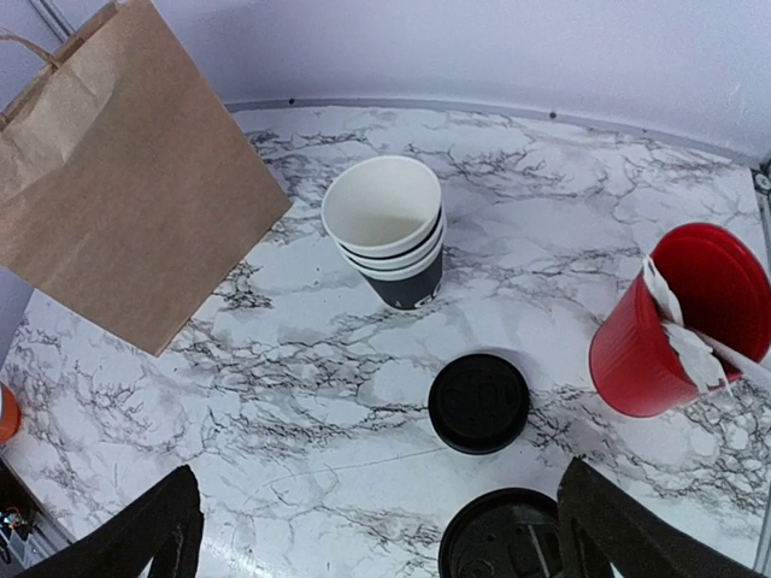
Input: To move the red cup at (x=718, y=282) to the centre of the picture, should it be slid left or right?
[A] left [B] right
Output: [A] left
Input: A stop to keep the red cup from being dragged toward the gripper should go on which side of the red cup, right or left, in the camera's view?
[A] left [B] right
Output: [A] left
